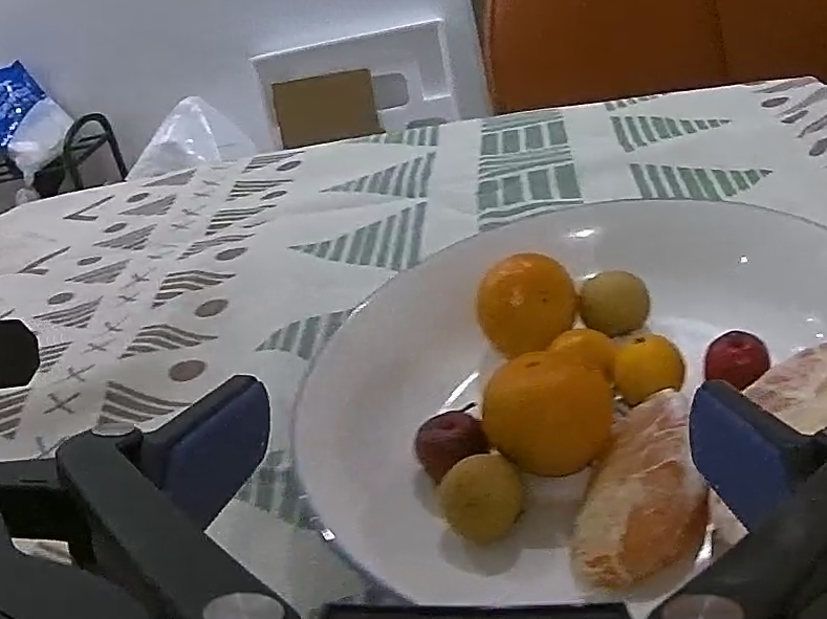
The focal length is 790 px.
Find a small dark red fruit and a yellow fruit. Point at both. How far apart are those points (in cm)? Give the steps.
Small dark red fruit: at (443, 438), depth ~ 24.7 cm
Yellow fruit: at (548, 410), depth ~ 23.4 cm
Offset across the image ~ 3.5 cm
Depth offset = 24.7 - 23.4 = 1.3 cm
Straight-line distance = sqrt(offset across the image**2 + depth offset**2) = sqrt(3.5**2 + 1.3**2) = 3.7 cm
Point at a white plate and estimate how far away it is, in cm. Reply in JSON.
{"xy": [781, 278], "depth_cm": 28.1}
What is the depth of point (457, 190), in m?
0.458
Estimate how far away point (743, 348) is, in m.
0.252
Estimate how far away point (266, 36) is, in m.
1.815
